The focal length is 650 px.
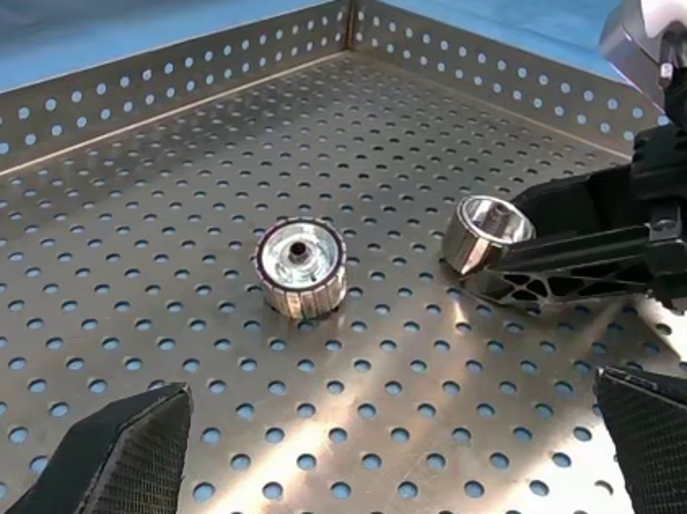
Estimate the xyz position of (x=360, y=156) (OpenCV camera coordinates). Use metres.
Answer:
(0.009, -0.054, 0.359)

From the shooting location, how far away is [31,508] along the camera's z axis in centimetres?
6.6

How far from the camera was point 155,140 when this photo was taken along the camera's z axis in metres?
0.356

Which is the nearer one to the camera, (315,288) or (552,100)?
(315,288)

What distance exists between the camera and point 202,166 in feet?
1.110

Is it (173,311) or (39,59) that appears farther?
(39,59)

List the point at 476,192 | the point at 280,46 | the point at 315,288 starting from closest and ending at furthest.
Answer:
the point at 315,288, the point at 476,192, the point at 280,46

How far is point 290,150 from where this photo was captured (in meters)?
0.357

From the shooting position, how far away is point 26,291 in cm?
25.5

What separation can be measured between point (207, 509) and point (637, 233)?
16.7 centimetres

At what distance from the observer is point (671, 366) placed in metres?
0.245

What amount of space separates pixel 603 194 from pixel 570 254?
0.171 feet

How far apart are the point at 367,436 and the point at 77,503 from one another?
5.99 inches

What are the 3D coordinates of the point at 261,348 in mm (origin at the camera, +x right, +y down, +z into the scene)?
(-31, 35, 239)

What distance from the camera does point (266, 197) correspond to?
1.046 feet

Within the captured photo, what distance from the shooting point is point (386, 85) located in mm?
434

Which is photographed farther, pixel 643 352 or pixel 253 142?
pixel 253 142

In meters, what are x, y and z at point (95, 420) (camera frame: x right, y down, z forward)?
(-0.033, 0.022, 0.084)

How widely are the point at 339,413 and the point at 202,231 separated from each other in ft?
0.386

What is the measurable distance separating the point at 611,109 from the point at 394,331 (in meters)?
0.211

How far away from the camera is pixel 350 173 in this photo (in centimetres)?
34.2

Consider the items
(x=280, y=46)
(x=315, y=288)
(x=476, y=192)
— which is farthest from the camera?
(x=280, y=46)

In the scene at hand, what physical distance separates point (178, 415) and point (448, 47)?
0.377 metres
